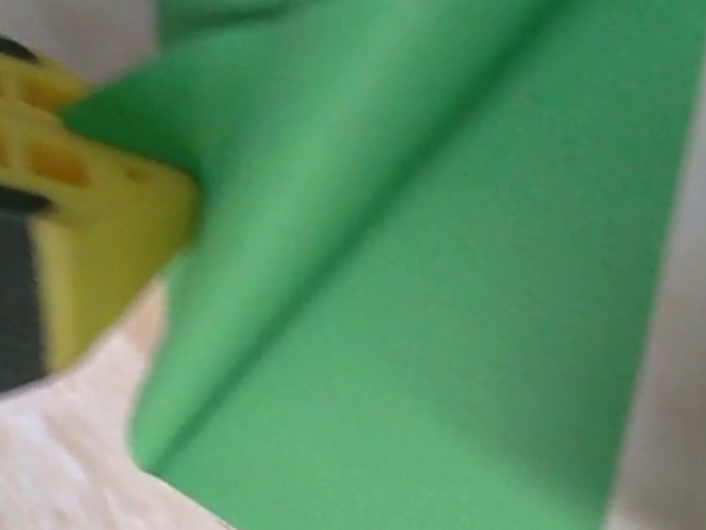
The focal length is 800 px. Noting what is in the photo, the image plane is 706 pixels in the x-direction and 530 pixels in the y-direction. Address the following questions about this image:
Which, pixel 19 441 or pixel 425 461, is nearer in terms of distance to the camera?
pixel 425 461

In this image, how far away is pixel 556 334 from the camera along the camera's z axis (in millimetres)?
105

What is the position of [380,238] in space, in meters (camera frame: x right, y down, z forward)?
(0.004, -0.004, 0.122)

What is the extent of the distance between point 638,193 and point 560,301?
16 mm

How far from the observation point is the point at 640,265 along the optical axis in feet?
0.315

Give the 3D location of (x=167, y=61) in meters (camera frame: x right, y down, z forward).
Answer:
(-0.030, -0.033, 0.132)

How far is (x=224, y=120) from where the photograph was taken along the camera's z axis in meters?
0.135

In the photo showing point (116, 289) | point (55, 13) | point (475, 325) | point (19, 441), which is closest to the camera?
point (475, 325)

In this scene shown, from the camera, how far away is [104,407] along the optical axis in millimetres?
193

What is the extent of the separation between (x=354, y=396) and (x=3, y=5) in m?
0.131

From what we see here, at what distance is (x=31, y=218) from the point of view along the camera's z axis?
111 mm

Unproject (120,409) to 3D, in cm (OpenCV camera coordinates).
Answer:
(-5.6, 3.5, 18.7)

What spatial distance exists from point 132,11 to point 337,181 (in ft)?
0.228

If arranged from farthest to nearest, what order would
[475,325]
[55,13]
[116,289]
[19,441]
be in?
[19,441] → [55,13] → [116,289] → [475,325]

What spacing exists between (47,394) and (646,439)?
169 millimetres

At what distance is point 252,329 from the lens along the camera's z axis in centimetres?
13.6

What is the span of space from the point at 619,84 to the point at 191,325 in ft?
0.262

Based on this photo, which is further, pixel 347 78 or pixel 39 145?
pixel 39 145

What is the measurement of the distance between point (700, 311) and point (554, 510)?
0.115 feet

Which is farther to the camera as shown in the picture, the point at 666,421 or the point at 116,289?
the point at 116,289

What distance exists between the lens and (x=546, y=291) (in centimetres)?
10.5

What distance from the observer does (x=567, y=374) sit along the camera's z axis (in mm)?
105

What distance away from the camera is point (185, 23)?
0.145 meters
